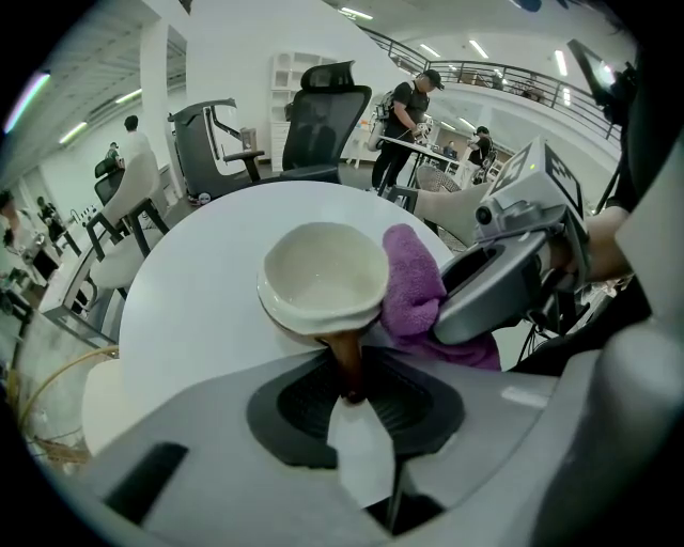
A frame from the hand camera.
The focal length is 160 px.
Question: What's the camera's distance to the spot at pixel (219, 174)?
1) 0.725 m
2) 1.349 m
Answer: 2

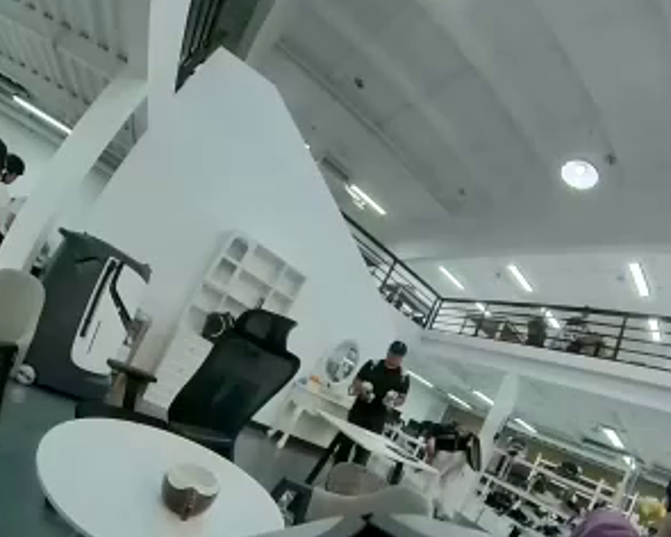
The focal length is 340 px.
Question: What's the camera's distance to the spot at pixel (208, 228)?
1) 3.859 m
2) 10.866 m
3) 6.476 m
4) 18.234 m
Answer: 1

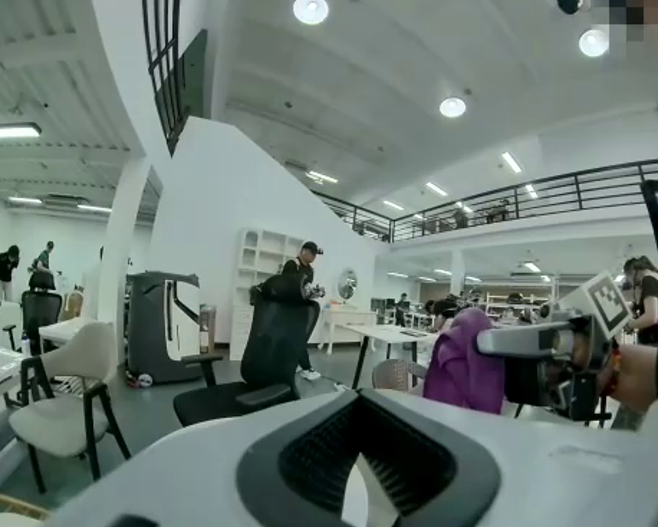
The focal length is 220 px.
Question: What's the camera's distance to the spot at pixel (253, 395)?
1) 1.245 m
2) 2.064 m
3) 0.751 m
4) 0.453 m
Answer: 3

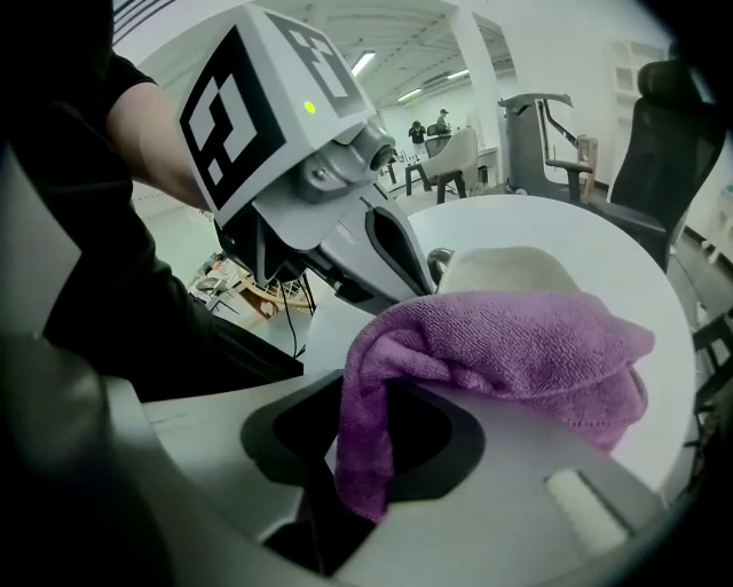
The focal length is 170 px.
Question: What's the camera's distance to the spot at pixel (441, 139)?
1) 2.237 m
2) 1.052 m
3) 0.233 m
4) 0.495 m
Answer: 1

